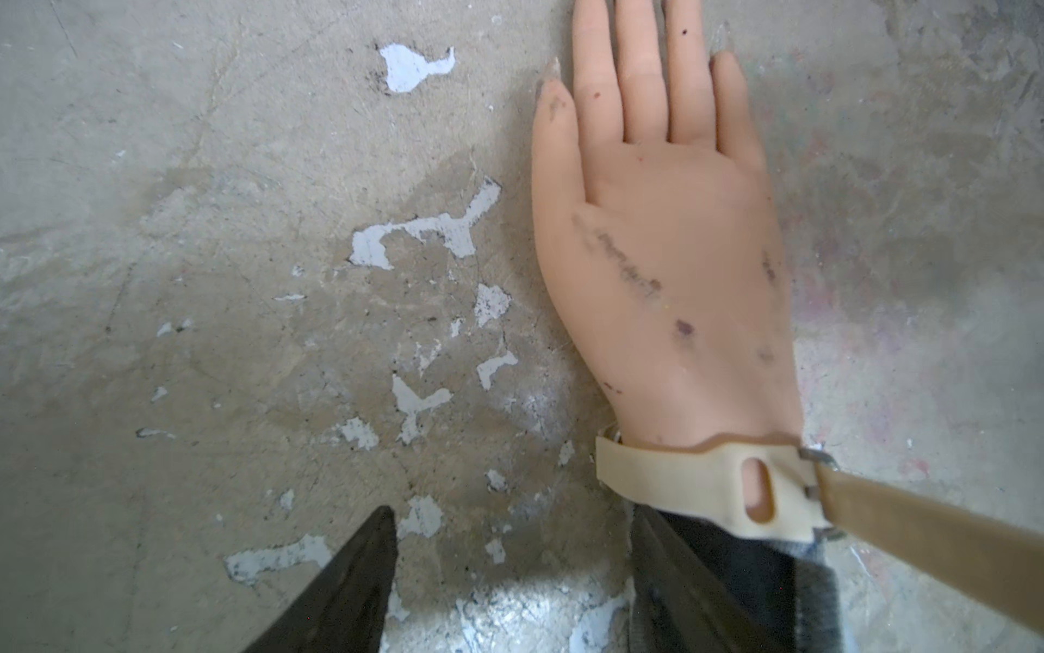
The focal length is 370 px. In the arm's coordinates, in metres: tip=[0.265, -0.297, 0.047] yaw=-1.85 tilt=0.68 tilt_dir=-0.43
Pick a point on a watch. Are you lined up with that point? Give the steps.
Watch: at (678, 481)
Spot straight below the gripper: (505, 493)
Offset right in the picture ≈ 0.041 m
Offset up in the picture ≈ 0.012 m
Picture right, in the arm's axes = (cos(yaw), sin(yaw)) = (cos(-1.85), sin(-1.85)) = (-0.276, -0.961)
Picture up, in the arm's axes = (-sin(yaw), cos(yaw)) = (0.961, -0.276)
Move = offset right * picture right + offset up * picture up = 0.041 * (-0.276, -0.961) + 0.012 * (0.961, -0.276) = (0.000, -0.043) m
New position = tip + move = (0.265, -0.297) + (0.000, -0.043) = (0.265, -0.340) m
Distance to move = sqrt(0.000^2 + (-0.043)^2) = 0.043 m
Lined up (within 0.02 m)? 0.043 >= 0.02, so no
